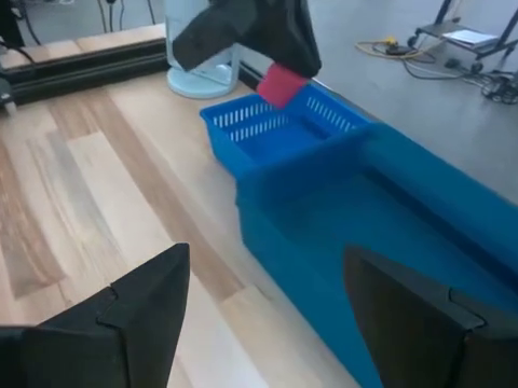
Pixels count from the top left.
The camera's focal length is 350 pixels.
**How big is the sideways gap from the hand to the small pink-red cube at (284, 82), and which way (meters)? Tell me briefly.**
Just about 0.032 m right.

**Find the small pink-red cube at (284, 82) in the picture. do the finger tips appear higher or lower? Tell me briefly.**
In the picture, the finger tips appear lower than the small pink-red cube at (284, 82).

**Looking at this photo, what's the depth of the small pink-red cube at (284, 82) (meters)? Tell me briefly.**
Maybe 0.298 m.

